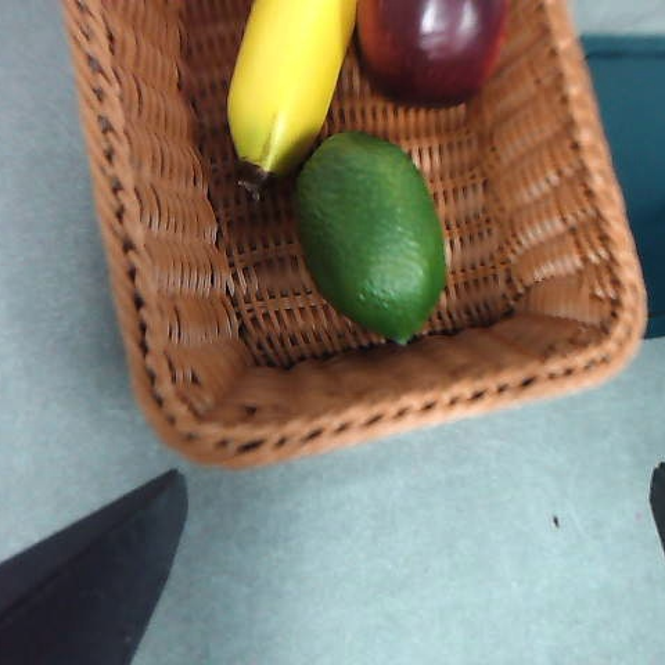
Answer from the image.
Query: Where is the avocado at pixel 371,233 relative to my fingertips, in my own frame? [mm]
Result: 20 mm to the left, 22 mm up, 134 mm forward
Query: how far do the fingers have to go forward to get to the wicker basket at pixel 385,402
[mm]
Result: Approx. 100 mm
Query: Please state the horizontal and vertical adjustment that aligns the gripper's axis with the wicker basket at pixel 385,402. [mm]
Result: 14 mm to the left, 33 mm down
